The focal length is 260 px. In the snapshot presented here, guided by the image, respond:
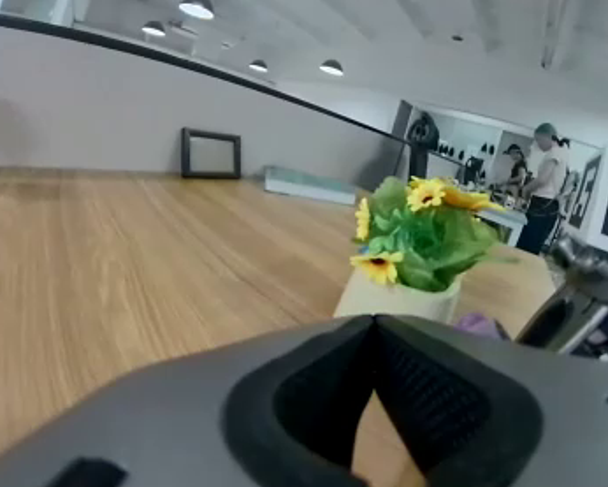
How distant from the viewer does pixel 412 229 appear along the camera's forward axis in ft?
0.665

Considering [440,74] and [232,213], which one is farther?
[440,74]

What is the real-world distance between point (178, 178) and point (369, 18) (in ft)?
18.488

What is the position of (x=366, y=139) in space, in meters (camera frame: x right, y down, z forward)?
(0.263, -0.451, 1.068)

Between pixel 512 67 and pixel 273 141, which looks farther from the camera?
pixel 512 67

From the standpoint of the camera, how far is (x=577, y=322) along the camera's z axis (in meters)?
0.105

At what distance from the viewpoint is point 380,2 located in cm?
329.6

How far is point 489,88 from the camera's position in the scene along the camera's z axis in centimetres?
371.9

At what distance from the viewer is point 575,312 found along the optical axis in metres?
0.112

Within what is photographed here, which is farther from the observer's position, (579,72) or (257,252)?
(579,72)

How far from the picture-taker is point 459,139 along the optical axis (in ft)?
16.069

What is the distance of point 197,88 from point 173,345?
556 mm

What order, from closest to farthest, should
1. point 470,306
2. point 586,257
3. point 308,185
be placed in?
point 586,257 → point 470,306 → point 308,185

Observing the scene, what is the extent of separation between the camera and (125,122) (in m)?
0.476

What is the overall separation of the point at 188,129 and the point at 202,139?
0.042 metres

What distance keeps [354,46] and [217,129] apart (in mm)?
6071

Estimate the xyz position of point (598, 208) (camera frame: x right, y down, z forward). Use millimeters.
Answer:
(151, -10, 85)

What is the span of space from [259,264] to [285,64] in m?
6.829

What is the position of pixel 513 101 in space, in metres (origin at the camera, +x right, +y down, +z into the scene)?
(3.935, -2.616, 3.499)

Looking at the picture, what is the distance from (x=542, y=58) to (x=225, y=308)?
5.735 metres

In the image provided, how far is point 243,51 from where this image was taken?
18.003 feet

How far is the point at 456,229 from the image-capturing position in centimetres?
20.1

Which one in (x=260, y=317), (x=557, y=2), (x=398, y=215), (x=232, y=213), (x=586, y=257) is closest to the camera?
(x=586, y=257)
